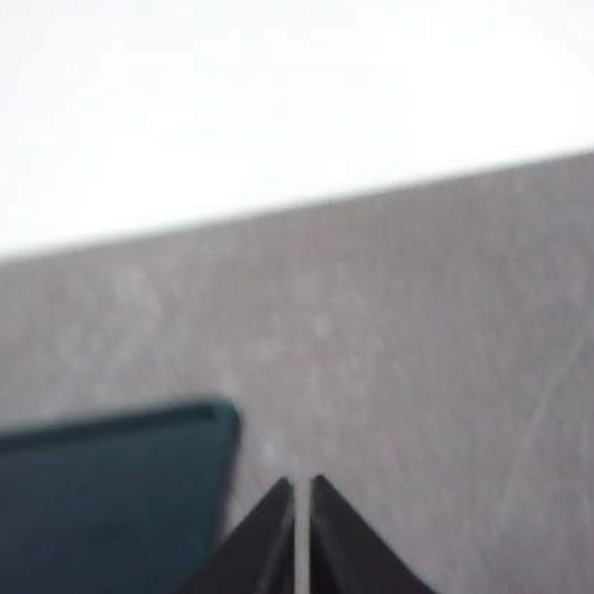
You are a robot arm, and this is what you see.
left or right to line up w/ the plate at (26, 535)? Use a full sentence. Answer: Compared with the jaws, the plate at (26, 535) is off to the left.
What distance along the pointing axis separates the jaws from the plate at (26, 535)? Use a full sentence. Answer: In the pointing direction, the distance still to close between the jaws and the plate at (26, 535) is 183 millimetres.
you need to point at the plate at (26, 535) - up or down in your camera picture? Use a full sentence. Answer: For pointing at the plate at (26, 535), the required shift in the wrist image is down.
